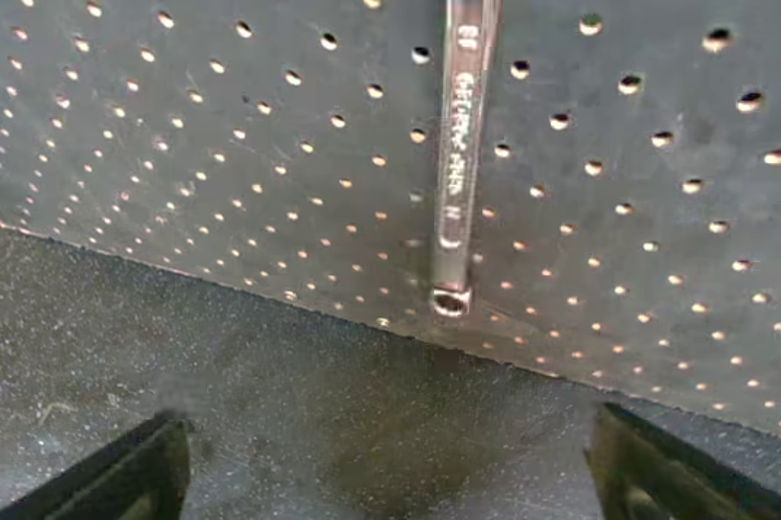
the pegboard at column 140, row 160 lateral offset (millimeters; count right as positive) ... -111
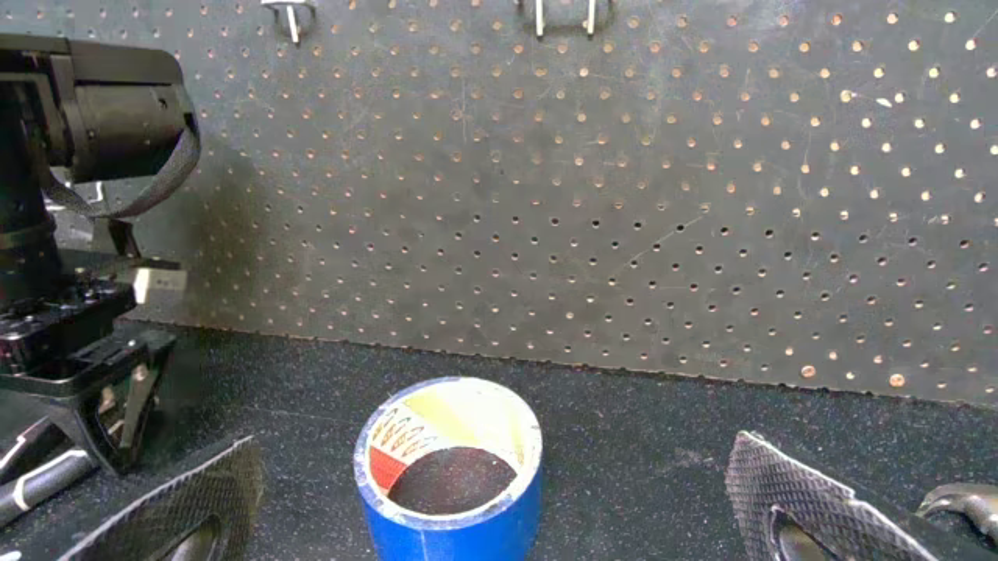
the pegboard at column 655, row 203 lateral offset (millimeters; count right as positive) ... 93
